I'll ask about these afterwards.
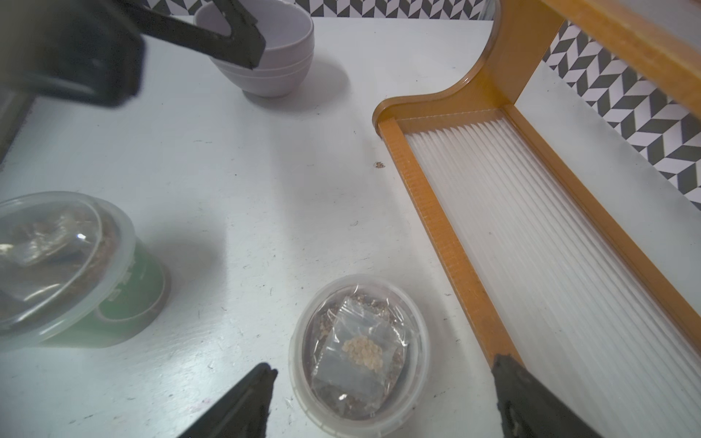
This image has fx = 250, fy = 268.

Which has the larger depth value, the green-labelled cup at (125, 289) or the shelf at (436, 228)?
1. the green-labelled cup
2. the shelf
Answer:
2
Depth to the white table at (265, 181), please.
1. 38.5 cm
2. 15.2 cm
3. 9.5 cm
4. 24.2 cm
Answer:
4
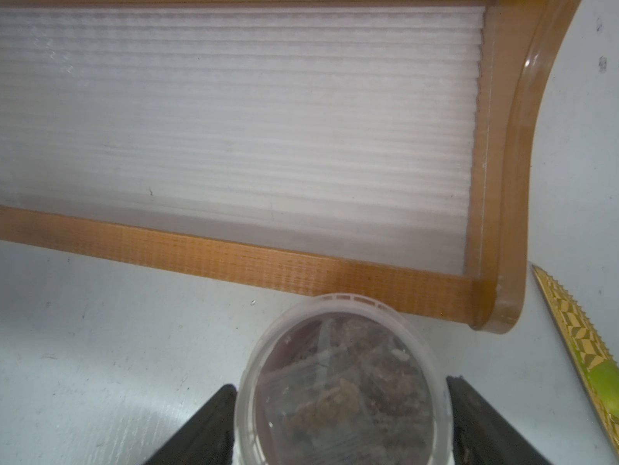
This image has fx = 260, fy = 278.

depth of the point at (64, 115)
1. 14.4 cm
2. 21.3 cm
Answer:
2
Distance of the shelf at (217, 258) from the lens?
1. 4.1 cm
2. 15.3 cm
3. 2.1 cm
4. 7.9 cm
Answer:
2
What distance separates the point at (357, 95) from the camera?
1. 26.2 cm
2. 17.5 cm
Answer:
2
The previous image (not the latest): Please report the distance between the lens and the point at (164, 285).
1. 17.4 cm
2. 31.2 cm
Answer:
1
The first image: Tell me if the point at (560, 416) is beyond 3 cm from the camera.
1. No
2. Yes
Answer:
2
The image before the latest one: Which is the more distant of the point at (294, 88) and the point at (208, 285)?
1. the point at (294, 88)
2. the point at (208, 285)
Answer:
1
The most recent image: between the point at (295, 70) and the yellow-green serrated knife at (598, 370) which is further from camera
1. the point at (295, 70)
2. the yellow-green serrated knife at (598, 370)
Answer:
1
